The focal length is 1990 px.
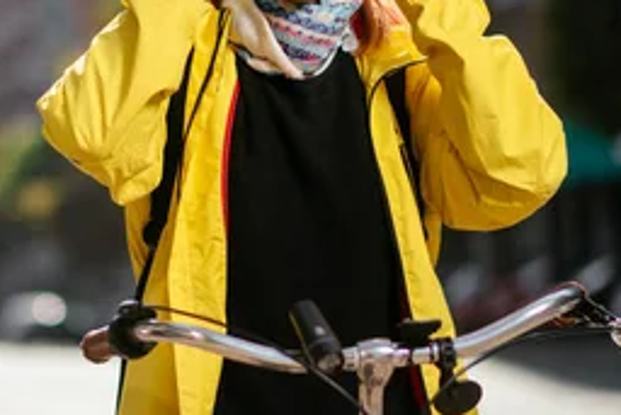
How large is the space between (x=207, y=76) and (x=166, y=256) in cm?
27

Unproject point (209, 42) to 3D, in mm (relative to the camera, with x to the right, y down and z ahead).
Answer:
(-147, -242, 2908)

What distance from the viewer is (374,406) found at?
265cm

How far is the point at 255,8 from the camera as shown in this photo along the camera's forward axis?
9.57 ft

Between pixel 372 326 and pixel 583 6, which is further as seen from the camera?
pixel 583 6

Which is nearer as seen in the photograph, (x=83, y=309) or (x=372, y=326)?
(x=372, y=326)

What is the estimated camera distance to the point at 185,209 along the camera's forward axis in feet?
9.14

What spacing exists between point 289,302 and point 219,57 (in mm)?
369

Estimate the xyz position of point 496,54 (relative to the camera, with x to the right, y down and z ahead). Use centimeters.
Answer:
(27, -22, 293)

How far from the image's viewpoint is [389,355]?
2.58 metres

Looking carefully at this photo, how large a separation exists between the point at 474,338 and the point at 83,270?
7152 cm

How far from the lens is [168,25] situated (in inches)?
112

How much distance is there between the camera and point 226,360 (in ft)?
9.23

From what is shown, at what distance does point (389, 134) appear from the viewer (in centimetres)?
292

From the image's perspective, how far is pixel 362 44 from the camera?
3017 millimetres

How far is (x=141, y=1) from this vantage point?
9.35 feet

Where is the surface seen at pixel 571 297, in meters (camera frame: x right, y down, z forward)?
(0.35, 0.12, 2.72)

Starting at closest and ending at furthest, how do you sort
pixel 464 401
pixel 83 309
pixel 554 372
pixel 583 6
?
pixel 464 401, pixel 554 372, pixel 583 6, pixel 83 309

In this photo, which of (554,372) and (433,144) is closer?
(433,144)

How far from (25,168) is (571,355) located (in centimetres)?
4942

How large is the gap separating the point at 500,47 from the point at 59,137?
66 centimetres

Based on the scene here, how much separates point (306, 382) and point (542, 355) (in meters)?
28.2

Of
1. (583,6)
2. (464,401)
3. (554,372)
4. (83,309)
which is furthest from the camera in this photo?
(83,309)
